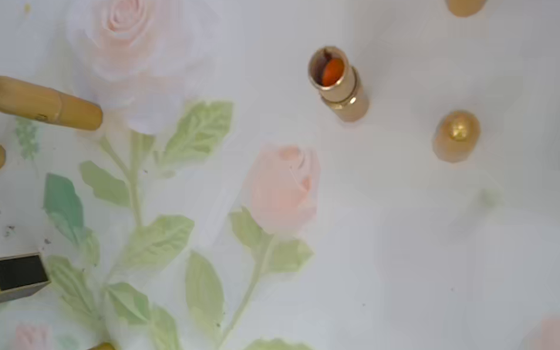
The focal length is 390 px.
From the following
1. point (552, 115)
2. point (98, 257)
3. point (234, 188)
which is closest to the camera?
point (552, 115)

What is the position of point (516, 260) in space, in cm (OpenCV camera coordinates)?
(11.3, 3.8, 18.4)

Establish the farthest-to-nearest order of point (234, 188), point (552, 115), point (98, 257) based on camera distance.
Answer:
point (98, 257) → point (234, 188) → point (552, 115)

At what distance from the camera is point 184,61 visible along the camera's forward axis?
25.1cm

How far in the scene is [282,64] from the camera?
229mm

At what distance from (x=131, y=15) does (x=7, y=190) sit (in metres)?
0.154

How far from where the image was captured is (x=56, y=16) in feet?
0.945

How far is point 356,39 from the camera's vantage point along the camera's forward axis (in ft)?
0.706

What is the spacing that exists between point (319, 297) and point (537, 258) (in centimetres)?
10.8

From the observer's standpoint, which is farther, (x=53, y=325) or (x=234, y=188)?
(x=53, y=325)

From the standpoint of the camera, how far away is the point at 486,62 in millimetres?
193

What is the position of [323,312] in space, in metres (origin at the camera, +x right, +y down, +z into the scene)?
(0.024, 0.071, 0.213)

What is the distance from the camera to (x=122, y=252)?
260mm

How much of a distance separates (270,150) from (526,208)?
133 millimetres

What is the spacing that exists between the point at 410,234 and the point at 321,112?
77 mm

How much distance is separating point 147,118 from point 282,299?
13.8cm

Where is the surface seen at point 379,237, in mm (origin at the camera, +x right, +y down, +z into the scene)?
(53, 31, 206)

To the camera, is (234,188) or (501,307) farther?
(234,188)

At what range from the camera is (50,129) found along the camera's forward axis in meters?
0.286

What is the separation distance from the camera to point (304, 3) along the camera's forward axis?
0.226 metres

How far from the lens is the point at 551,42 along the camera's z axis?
0.184 meters

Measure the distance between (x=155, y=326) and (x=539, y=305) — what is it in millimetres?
216

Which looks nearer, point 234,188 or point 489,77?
point 489,77
